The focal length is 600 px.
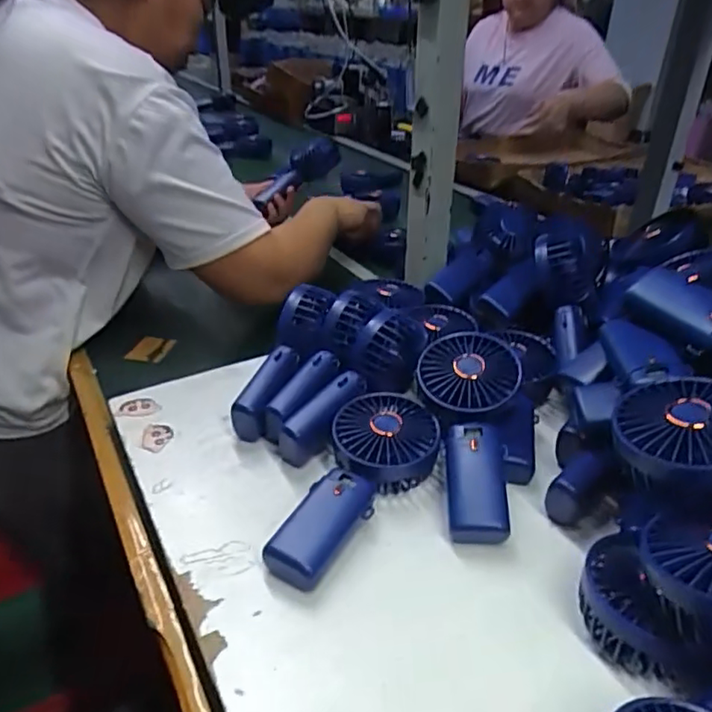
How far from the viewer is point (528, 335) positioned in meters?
0.61

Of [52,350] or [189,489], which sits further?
[52,350]

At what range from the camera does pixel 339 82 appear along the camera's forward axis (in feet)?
6.30

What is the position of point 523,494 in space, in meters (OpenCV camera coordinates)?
(0.137, 0.113, 0.486)

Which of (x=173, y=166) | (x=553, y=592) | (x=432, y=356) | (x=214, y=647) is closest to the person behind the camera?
(x=214, y=647)

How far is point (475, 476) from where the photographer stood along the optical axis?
17.62 inches

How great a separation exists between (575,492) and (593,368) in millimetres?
118

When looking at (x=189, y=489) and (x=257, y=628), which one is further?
(x=189, y=489)

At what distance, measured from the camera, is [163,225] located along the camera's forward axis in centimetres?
66.1

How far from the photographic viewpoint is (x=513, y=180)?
130.7cm

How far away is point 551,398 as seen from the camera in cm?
59.6

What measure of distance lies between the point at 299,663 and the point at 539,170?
1.16m

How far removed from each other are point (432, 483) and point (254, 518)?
146mm

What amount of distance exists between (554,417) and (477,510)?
196 millimetres

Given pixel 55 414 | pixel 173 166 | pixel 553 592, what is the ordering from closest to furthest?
pixel 553 592 < pixel 173 166 < pixel 55 414

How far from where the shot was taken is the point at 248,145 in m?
1.69

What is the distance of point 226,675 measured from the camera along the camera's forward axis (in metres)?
0.35

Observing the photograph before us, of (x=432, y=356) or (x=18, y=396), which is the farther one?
(x=18, y=396)

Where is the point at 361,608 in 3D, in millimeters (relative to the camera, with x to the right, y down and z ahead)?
(4, 166, 391)

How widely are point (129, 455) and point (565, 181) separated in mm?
1079

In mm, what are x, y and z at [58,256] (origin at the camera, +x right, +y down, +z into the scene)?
(-330, -111, 661)

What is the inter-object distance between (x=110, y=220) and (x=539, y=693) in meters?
0.60

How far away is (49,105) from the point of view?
611 millimetres
